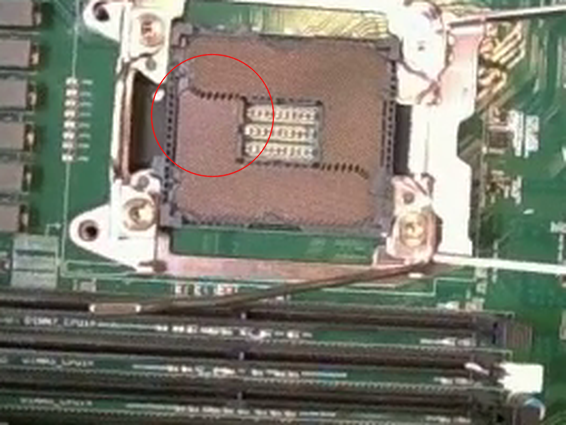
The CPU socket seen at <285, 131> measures 57 mm across.
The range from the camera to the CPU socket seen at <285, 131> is 218 mm.
